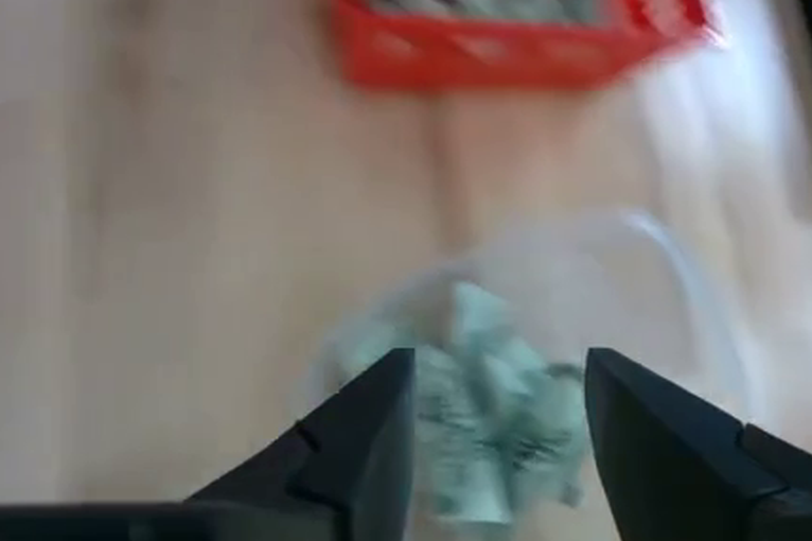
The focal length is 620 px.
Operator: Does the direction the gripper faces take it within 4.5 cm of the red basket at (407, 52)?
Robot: no
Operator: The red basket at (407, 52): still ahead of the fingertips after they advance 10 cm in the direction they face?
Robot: yes
